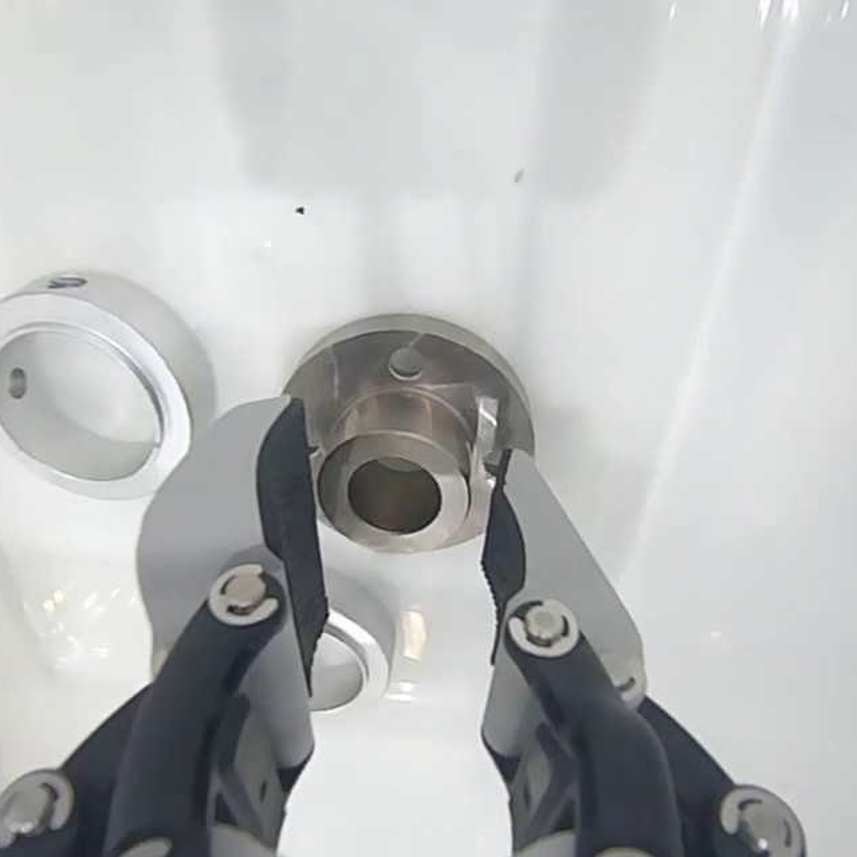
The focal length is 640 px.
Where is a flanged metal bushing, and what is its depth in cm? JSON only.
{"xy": [413, 409], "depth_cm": 12.4}
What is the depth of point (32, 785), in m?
0.072
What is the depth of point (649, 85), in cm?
10.3
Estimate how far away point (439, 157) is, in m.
0.113
